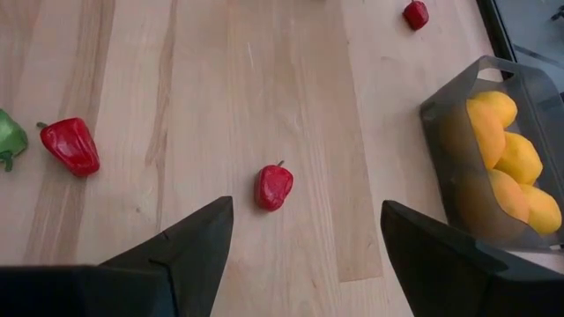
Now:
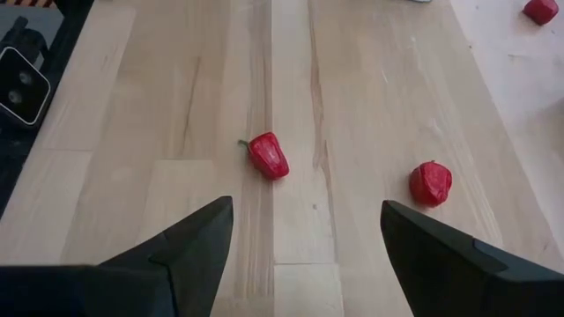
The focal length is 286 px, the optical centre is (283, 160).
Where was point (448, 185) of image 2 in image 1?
[288, 190]
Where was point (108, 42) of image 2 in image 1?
out of view
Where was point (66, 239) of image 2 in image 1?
out of view
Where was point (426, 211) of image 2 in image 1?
[266, 214]
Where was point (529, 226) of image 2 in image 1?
[360, 227]
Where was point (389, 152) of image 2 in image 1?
[240, 149]
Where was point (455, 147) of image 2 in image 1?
[310, 147]
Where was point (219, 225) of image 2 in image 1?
on the gripper
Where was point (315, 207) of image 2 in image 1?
[138, 210]
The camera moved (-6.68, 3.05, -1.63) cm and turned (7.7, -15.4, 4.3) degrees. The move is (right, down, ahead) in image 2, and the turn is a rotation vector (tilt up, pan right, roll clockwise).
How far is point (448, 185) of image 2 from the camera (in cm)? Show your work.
Same point in image 1: (288, 190)
Lens distortion: small
With the camera's turn undone = (288, 190) rotated by (-7.7, 15.4, -4.3) degrees = (372, 229)
Disparity in x = 372 − 448 = -76 px
Pixels from centre = 372 − 283 = 89 px
Depth = (focal length × move right − pixels from centre × move ahead) / disparity = (286 × (-6.68) − 89 × (-1.63)) / (-76) = (-1910.48 − (-145.07)) / (-76) = -1765.41 / (-76) = 23.2 cm
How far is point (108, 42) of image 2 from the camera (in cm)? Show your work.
Same point in image 1: out of view, so can't triangulate
Depth by eye ≈ 27.2 cm
